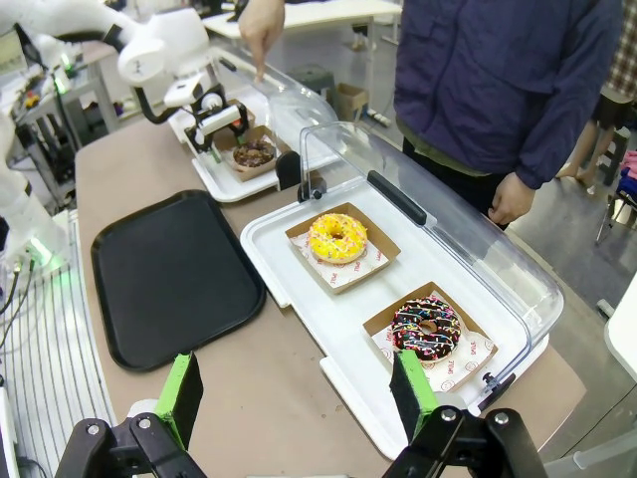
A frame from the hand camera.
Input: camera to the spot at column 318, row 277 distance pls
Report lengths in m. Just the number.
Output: 0.556
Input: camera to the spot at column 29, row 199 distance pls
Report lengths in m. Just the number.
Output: 0.579
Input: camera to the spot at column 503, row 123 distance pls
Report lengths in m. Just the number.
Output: 0.542
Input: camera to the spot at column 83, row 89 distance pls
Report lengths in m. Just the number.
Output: 1.536
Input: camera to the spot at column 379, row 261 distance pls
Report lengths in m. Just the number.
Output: 0.546
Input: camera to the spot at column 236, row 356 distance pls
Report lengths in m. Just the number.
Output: 0.508
